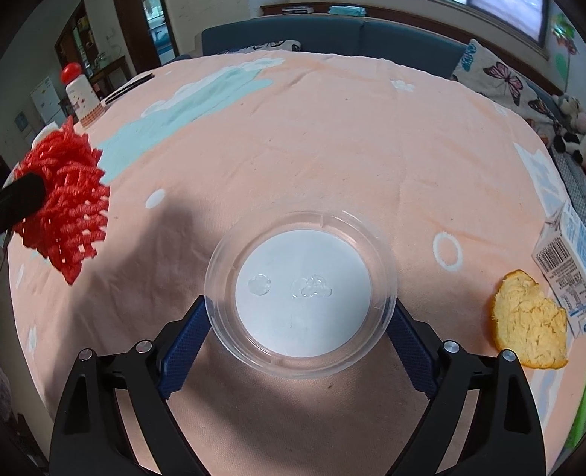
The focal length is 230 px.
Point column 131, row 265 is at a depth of 13.9 cm.
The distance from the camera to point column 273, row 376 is 9.9 cm.
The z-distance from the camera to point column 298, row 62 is 31.5 cm.
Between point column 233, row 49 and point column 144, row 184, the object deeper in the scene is point column 233, row 49.
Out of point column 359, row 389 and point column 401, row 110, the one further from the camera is point column 401, row 110.
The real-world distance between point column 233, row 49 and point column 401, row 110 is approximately 133.3 cm.
